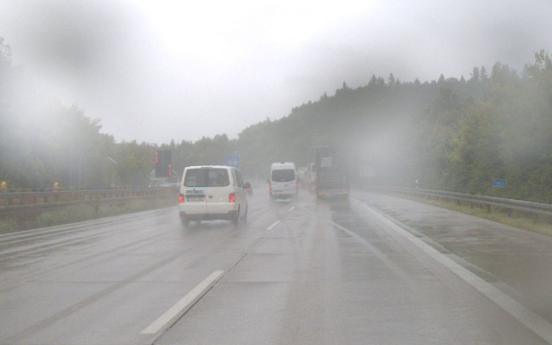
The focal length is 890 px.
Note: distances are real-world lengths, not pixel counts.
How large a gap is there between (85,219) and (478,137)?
32.5 meters

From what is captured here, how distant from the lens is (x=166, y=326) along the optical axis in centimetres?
959

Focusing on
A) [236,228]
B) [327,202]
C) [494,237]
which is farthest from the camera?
[327,202]

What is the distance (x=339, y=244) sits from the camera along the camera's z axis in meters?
66.8

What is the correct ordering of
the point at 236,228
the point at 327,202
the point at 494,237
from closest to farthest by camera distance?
the point at 236,228 → the point at 494,237 → the point at 327,202

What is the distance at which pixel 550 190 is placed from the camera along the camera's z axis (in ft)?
134

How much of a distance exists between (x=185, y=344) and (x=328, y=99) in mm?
58965

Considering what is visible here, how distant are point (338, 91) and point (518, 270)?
110ft

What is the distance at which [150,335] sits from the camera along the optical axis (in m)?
8.90

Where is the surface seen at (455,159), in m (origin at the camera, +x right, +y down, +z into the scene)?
(14.28, -1.02, 69.65)

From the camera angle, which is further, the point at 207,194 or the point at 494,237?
the point at 494,237

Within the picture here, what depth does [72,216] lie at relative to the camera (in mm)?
36286

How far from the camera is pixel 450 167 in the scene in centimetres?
6836

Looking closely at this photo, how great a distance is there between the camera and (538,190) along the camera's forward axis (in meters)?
41.4

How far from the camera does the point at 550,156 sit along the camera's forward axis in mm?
37919

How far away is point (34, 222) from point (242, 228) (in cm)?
899

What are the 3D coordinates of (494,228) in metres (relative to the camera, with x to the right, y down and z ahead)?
(8.87, 2.17, 35.38)

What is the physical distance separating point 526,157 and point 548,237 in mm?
25074

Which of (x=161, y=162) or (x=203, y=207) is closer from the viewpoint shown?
(x=203, y=207)

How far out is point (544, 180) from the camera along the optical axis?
136 ft

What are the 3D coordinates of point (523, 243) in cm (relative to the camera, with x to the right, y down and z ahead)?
(1000, 273, 3518)

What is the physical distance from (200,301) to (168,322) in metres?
1.94

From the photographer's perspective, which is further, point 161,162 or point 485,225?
point 161,162
